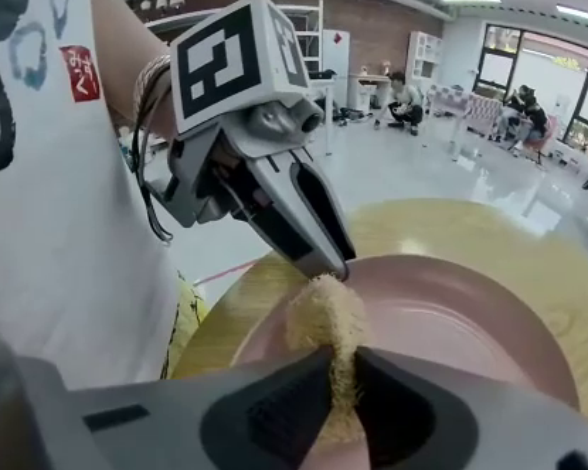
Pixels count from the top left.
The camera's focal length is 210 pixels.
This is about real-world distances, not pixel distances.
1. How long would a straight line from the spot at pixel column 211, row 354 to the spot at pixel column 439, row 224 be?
288 millimetres
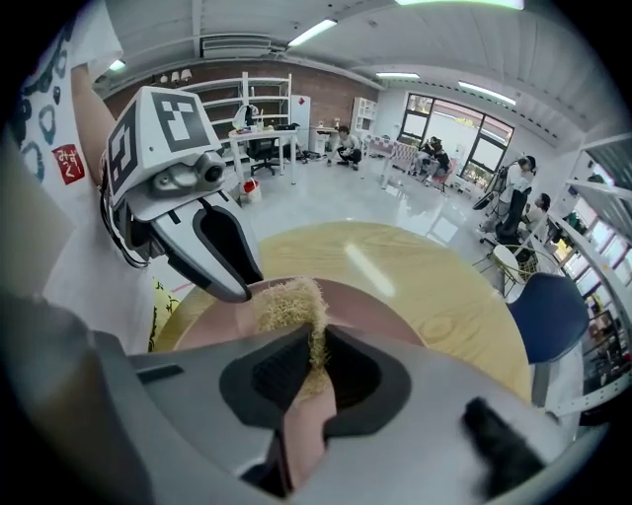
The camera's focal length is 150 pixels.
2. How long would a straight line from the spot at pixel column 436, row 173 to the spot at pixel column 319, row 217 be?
3499 millimetres
